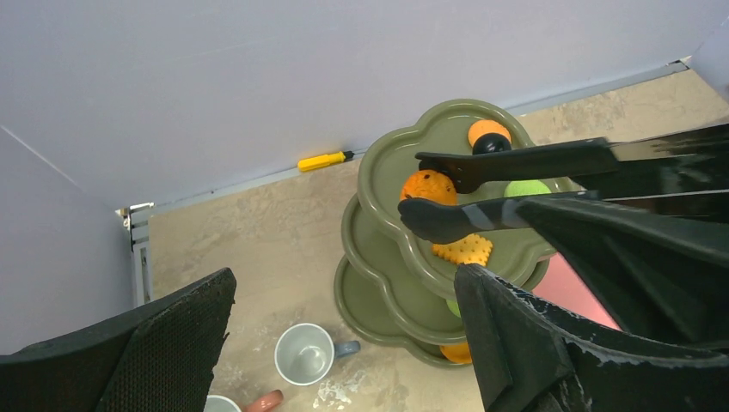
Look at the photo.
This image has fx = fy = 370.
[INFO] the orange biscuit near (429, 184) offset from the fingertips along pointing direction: 103 mm
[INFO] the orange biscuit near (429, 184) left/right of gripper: right
